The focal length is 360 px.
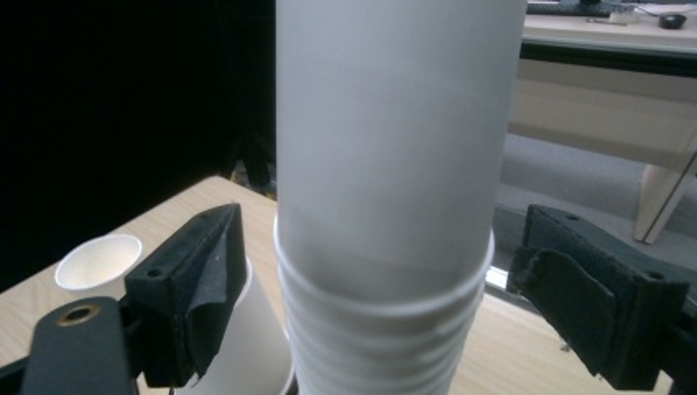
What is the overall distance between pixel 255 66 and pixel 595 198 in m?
1.545

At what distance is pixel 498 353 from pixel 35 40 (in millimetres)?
980

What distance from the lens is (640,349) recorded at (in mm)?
66

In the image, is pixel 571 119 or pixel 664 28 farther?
pixel 571 119

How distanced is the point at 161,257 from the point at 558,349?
1.519ft

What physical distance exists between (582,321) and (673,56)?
1.405 meters

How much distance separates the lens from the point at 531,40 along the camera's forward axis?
1.289 m

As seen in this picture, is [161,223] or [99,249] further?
[161,223]

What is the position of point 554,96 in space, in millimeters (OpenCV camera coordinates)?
(781, -381, 1341)

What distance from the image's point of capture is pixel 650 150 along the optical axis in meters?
1.251

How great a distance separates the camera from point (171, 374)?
67 mm

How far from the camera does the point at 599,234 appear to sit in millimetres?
77

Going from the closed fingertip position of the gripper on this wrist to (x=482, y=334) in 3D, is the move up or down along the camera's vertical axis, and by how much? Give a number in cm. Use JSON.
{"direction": "down", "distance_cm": 15.7}

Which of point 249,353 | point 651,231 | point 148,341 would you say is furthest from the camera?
point 651,231

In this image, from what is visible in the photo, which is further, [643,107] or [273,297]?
[643,107]

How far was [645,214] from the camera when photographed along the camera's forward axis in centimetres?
135.2

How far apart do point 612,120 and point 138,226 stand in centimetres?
150.0

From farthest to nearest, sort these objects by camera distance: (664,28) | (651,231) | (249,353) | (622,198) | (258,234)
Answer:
(622,198) → (651,231) → (664,28) → (258,234) → (249,353)

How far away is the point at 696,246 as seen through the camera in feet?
4.381

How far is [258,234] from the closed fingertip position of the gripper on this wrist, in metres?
0.509

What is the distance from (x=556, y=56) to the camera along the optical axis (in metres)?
1.253

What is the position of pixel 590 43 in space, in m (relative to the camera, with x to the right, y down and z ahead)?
(0.807, -0.509, 1.176)

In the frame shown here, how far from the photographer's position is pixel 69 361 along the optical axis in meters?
0.050

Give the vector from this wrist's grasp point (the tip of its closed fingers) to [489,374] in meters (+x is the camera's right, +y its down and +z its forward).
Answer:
(0.144, 0.186, 0.273)

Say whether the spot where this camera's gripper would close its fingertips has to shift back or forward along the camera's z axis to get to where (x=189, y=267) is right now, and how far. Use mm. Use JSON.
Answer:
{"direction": "back", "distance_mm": 44}

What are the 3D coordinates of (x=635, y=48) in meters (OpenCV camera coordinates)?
(0.897, -0.464, 1.107)

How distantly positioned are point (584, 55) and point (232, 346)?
1432 millimetres
